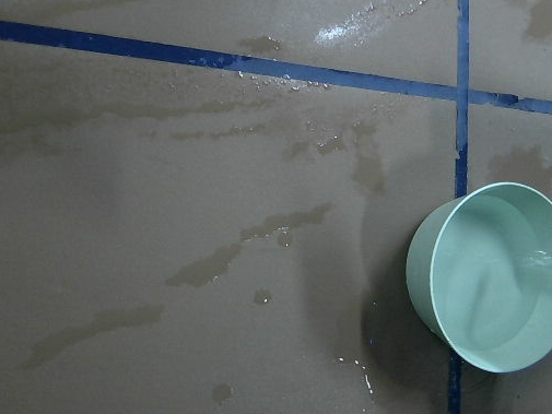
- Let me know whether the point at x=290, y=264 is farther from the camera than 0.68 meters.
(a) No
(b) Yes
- (a) No
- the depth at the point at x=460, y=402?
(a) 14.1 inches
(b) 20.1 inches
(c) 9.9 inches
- (a) 14.1 inches
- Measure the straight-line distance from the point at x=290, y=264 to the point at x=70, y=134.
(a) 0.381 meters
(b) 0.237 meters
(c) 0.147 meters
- (c) 0.147 meters
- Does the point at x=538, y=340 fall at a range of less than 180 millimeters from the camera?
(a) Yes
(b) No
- (b) No
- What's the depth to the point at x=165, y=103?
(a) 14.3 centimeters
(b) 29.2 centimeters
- (b) 29.2 centimeters
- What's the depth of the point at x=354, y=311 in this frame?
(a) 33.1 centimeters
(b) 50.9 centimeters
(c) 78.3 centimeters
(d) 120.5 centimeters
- (a) 33.1 centimeters
